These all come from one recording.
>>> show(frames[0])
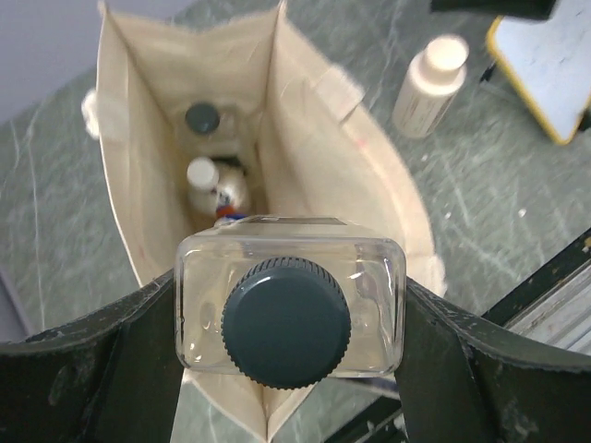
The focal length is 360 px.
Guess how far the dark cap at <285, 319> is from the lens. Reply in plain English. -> From the lens, the dark cap at <285, 319> is about 8.8 cm away.
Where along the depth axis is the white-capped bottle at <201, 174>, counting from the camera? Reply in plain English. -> From the lens, the white-capped bottle at <201, 174> is about 38.6 cm away.
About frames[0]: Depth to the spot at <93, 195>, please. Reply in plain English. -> Along the camera's viewing axis, the spot at <93, 195> is 57.0 cm out.
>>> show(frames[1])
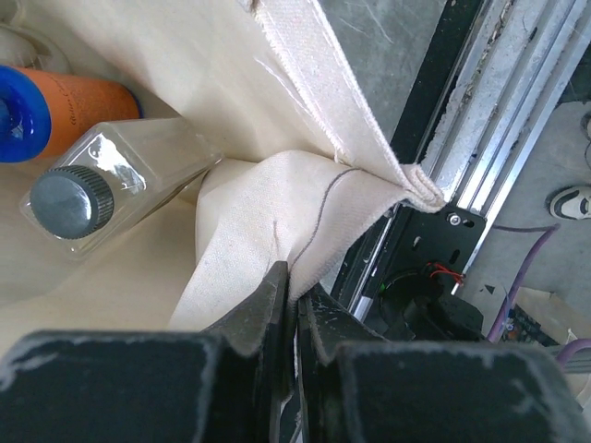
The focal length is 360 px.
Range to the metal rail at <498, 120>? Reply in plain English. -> The depth at the metal rail at <498, 120> is 32.0 cm.
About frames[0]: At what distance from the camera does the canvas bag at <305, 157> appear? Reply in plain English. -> Relative to the camera, the canvas bag at <305, 157> sits at a depth of 39.1 cm.
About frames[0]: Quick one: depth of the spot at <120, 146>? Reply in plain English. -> The spot at <120, 146> appears at a camera distance of 26.4 cm.
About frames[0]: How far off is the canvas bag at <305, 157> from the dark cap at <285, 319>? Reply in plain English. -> The dark cap at <285, 319> and the canvas bag at <305, 157> sit about 31.8 cm from each other.
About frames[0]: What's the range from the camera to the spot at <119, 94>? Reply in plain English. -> The spot at <119, 94> sits 27.2 cm from the camera.
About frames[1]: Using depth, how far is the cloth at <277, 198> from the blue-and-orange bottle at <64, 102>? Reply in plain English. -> The cloth at <277, 198> and the blue-and-orange bottle at <64, 102> are 16.1 cm apart.
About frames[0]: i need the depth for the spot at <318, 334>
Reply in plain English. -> The spot at <318, 334> appears at a camera distance of 8.8 cm.
